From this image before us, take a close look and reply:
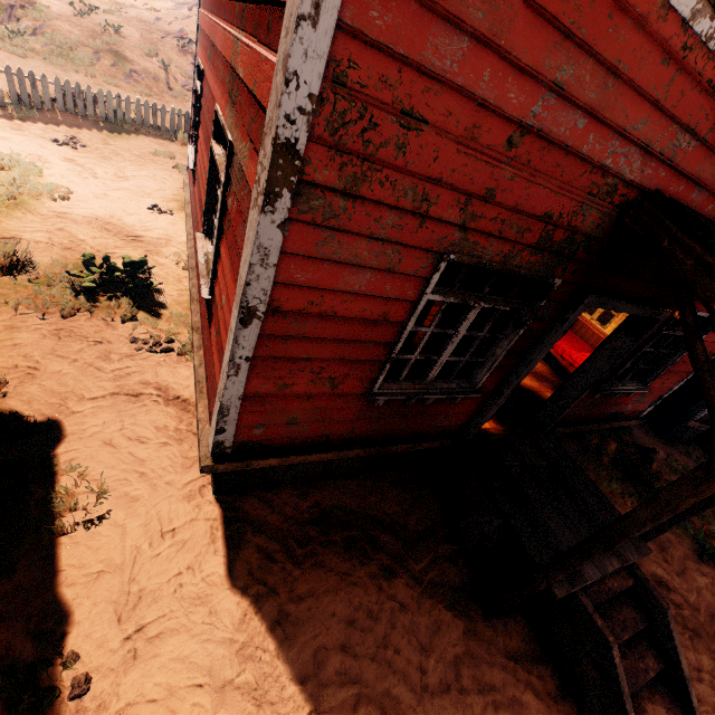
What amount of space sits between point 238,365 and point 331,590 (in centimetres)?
264

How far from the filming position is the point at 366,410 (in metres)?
3.69

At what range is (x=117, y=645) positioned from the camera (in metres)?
2.84

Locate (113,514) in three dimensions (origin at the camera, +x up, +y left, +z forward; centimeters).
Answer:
(-154, 240, 351)

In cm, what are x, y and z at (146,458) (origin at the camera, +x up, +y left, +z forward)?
(-114, 238, 404)

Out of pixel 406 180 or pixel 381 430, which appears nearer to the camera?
pixel 406 180

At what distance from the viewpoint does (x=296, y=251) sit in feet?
7.22

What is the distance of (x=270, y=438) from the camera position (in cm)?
343

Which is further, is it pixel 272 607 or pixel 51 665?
pixel 272 607

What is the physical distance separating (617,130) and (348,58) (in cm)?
195

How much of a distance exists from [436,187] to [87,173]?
33.3ft

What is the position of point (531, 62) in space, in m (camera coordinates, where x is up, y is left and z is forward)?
(1.59, -0.93, 1.92)

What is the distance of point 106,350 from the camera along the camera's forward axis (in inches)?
196

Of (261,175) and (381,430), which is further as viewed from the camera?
(381,430)

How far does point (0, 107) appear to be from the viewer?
9648 millimetres

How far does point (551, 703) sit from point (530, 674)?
265mm

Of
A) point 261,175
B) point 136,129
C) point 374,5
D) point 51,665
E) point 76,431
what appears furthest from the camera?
point 136,129

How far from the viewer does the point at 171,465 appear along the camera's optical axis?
4.09m

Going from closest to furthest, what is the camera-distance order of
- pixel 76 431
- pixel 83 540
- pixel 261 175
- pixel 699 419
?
1. pixel 261 175
2. pixel 83 540
3. pixel 76 431
4. pixel 699 419

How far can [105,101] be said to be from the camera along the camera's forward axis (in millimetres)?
11383

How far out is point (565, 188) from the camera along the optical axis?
2609mm

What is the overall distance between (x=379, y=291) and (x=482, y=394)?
7.69ft

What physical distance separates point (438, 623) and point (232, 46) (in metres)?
5.84
